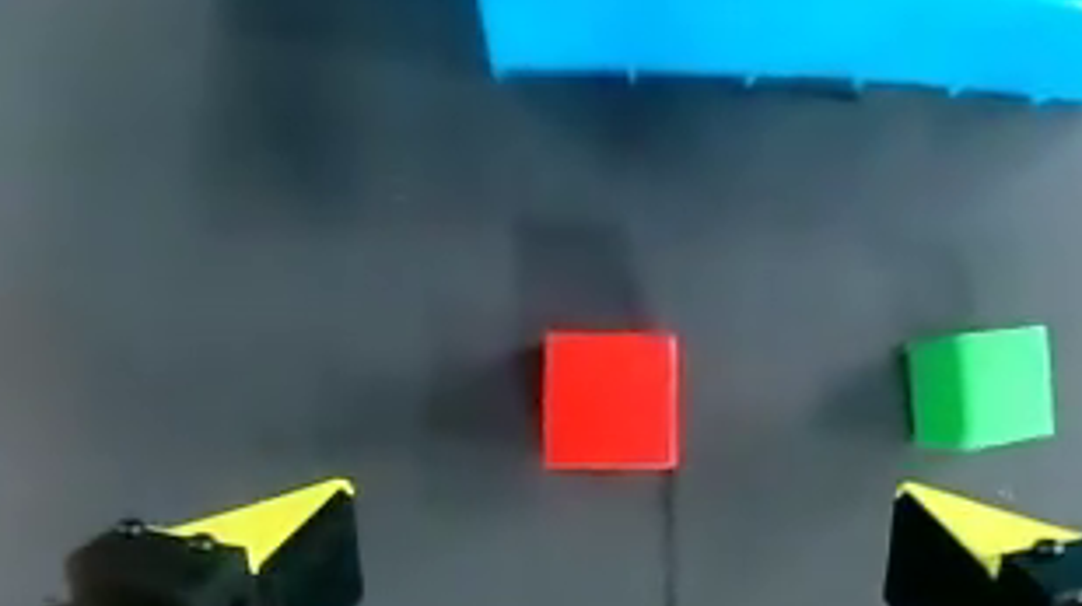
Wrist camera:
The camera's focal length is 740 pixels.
Determine whether the small red cube @ (614, 401) is narrower than 2 centimetres. Reply YES or NO. NO
depth of the blue plastic box @ (800, 22)
In centimetres, please. Tell me briefly. About 17.2 centimetres from the camera.
How much distance separates the camera from the small red cube @ (614, 401) in centimetres? Tell me briefly. 15.8 centimetres or so.
